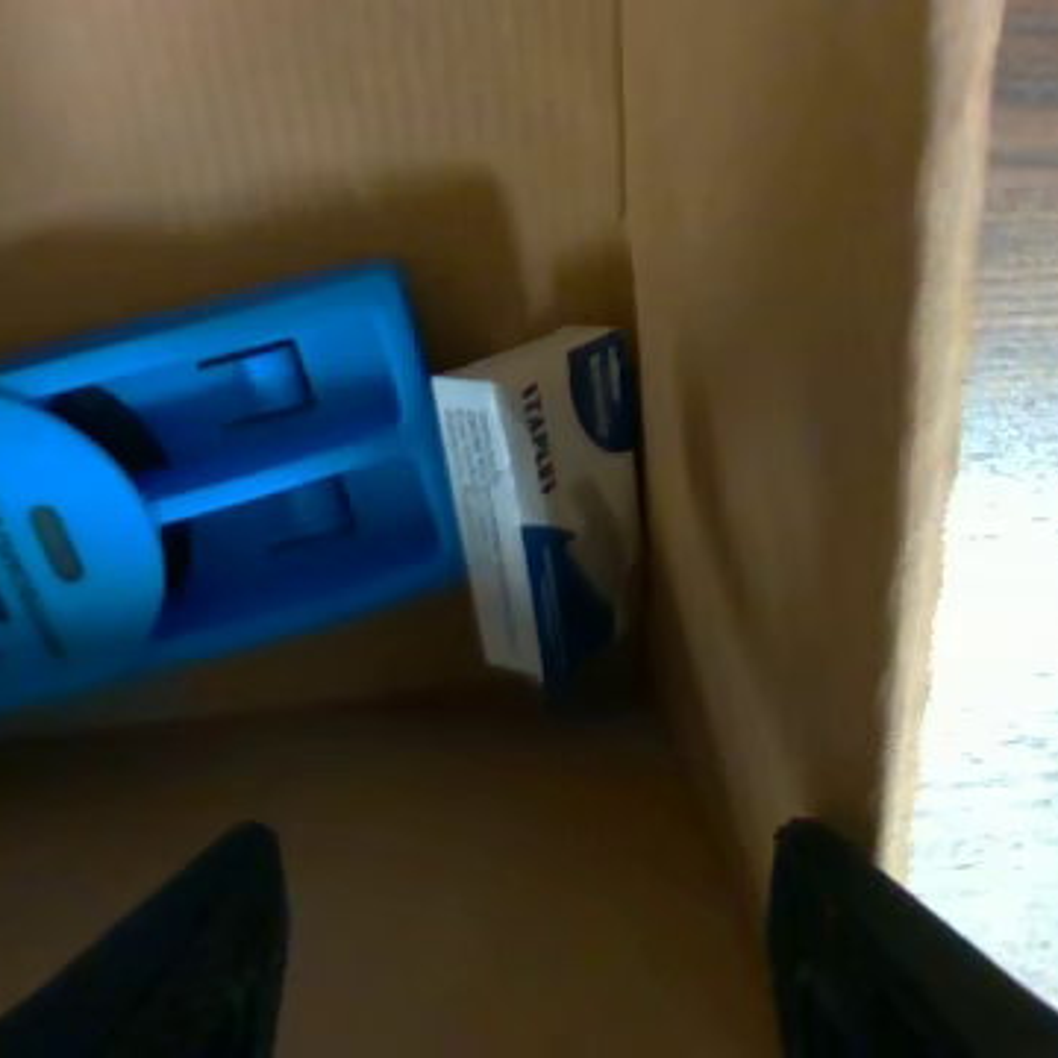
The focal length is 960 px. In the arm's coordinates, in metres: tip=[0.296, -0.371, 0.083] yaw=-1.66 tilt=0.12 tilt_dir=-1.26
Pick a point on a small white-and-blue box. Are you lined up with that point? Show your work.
Small white-and-blue box: pixel (545, 504)
Going straight down, the gripper lands at: (487, 579)
Error right in the image ≈ 0.009 m
Error up in the image ≈ 0.014 m
Image right, in the arm's axes = (cos(yaw), sin(yaw)) = (cos(-1.66), sin(-1.66)) = (-0.089, -0.996)
Image up, in the arm's axes = (-sin(yaw), cos(yaw)) = (0.996, -0.089)
Move = error right * image right + error up * image up = 0.009 * (-0.089, -0.996) + 0.014 * (0.996, -0.089) = (0.013, -0.010) m
Goal = tip + move = (0.296, -0.371) + (0.013, -0.010) = (0.309, -0.381) m
Length of the move = sqrt(0.013^2 + (-0.010)^2) = 0.016 m
Lined up (within 0.02 m)? 0.016 < 0.02, so yes
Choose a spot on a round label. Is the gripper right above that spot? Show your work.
Round label: pixel (10, 530)
Going straight down, the gripper lands at: (487, 579)
Error right in the image ≈ -0.071 m
Error up in the image ≈ 0.012 m
Image right, in the arm's axes = (cos(yaw), sin(yaw)) = (cos(-1.66), sin(-1.66)) = (-0.089, -0.996)
Image up, in the arm's axes = (-sin(yaw), cos(yaw)) = (0.996, -0.089)
Move = error right * image right + error up * image up = -0.071 * (-0.089, -0.996) + 0.012 * (0.996, -0.089) = (0.018, 0.070) m
Goal = tip + move = (0.296, -0.371) + (0.018, 0.070) = (0.314, -0.301) m
Length of the move = sqrt(0.018^2 + 0.070^2) = 0.072 m
Lined up (within 0.02 m)? 0.072 >= 0.02, so no
